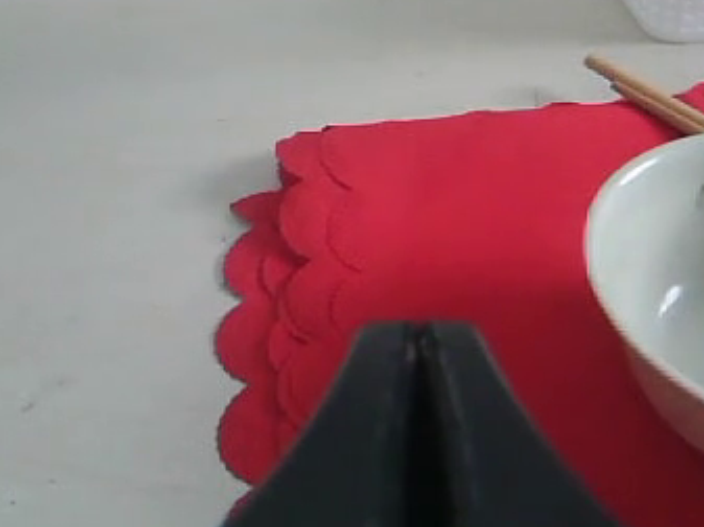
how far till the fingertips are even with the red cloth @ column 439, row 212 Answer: Estimated 25.4cm.
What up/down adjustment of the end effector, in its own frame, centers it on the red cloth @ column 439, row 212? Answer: It's 9.8cm down.
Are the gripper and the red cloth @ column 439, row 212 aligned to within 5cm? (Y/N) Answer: N
